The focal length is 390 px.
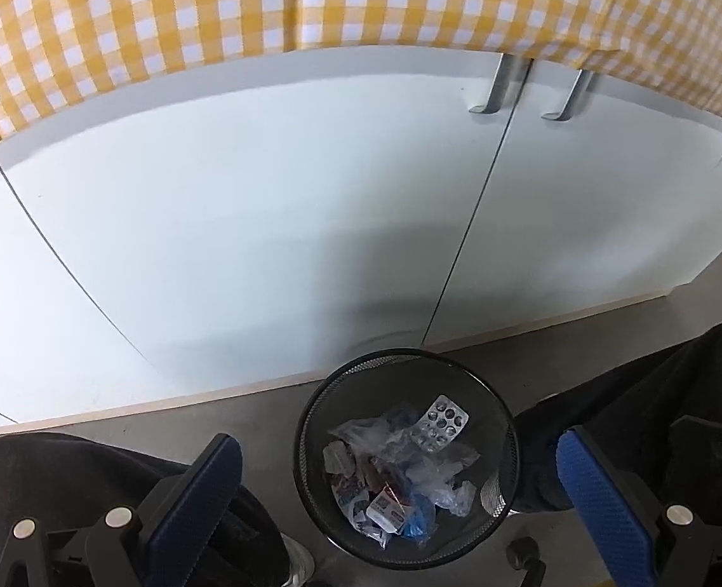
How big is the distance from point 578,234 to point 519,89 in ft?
0.980

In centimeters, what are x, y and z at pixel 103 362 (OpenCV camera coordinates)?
(-38.0, 9.3, 47.7)

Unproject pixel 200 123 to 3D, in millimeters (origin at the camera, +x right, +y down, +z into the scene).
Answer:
(-123, -129, 259)

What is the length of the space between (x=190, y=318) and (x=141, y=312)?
66mm

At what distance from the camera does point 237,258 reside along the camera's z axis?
396mm

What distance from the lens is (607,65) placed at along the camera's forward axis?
23.4 cm

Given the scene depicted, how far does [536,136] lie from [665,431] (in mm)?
307

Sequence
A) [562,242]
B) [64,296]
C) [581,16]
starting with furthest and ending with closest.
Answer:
[562,242], [64,296], [581,16]

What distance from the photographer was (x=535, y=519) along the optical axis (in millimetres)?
631

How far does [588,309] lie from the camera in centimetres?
80.2

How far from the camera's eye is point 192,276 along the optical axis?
396 mm

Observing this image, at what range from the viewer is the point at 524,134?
338 mm

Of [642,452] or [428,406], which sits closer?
[642,452]

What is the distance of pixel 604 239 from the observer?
54.2cm

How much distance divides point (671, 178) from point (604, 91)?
24.6 cm

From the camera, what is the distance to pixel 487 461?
20.29 inches

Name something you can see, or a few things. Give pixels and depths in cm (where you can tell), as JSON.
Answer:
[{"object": "silver blister pack", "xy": [440, 422], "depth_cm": 55.2}, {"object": "black mesh waste bin", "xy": [505, 439]}]
